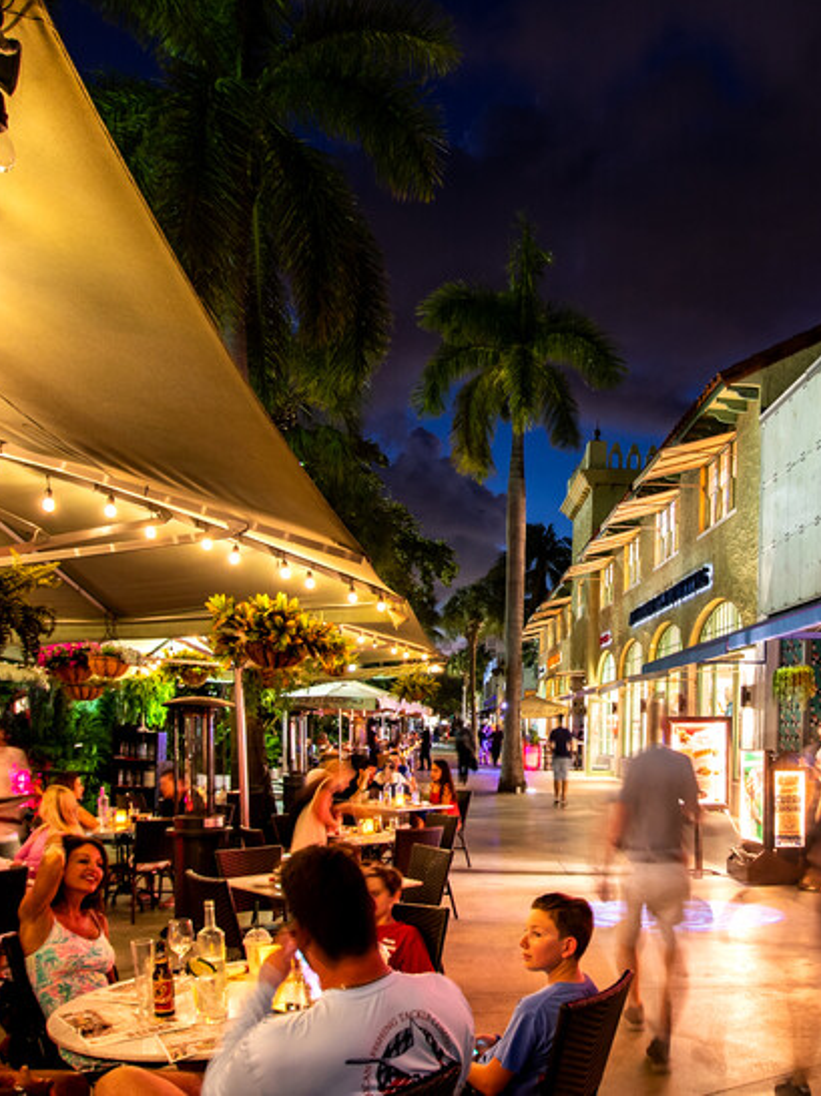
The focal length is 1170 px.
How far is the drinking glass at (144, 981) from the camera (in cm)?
432.8
